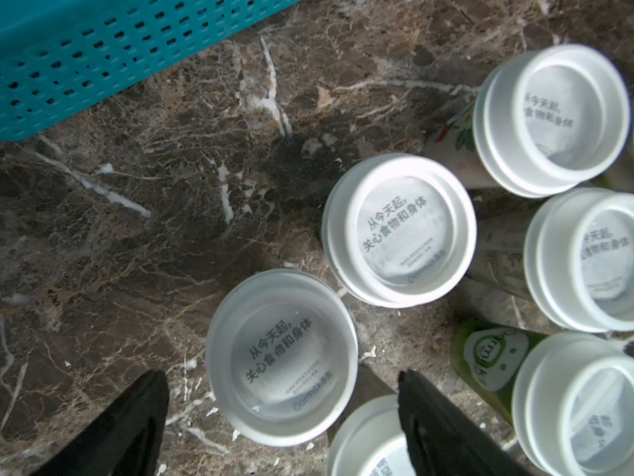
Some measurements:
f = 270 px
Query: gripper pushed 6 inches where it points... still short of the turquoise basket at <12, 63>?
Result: No
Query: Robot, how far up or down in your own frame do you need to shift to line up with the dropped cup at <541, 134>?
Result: Moving 2.6 inches up aligns it.
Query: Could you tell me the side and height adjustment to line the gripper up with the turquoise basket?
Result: 4.4 inches left and 3.8 inches up, then it's aligned.
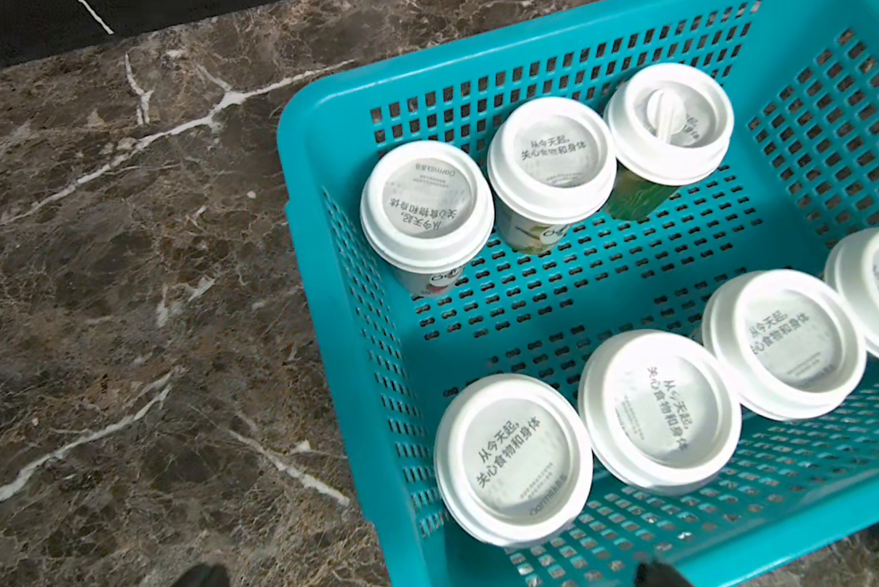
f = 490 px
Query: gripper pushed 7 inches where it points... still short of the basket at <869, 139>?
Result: Yes
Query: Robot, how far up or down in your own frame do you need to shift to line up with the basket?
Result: Moving 1.6 inches up aligns it.
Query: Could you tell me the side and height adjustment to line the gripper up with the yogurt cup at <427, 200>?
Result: 0.1 inches left and 0.6 inches up, then it's aligned.
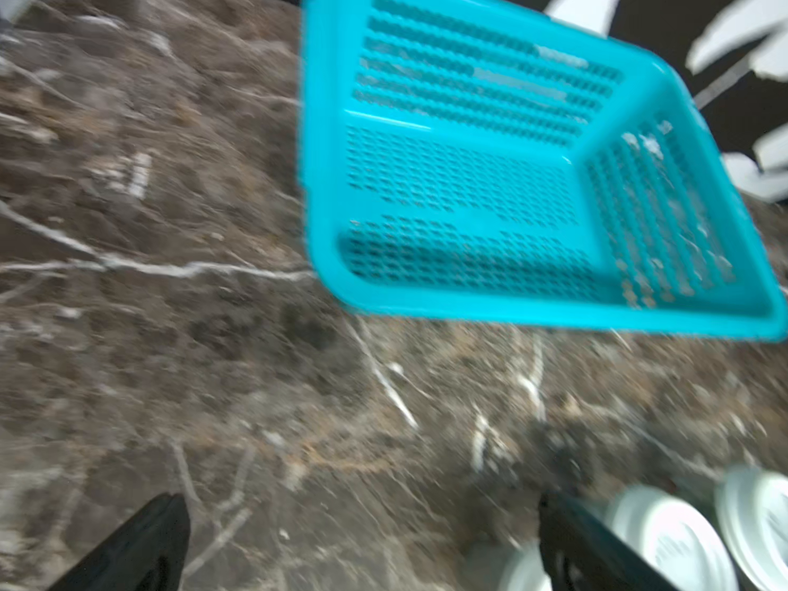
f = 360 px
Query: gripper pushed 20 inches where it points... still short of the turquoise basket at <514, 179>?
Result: No
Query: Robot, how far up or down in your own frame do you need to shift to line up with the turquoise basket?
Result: Moving 1.1 inches up aligns it.
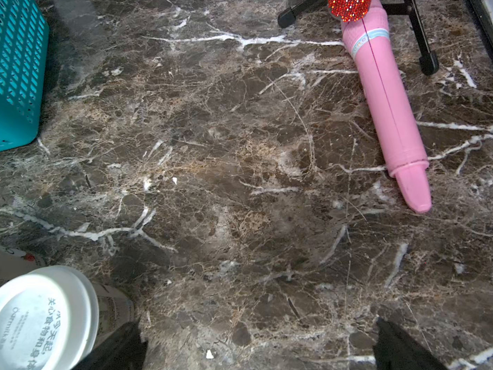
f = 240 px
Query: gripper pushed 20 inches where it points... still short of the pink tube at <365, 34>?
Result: No
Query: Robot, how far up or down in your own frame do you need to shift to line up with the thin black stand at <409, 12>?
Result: Moving 5.5 inches up aligns it.
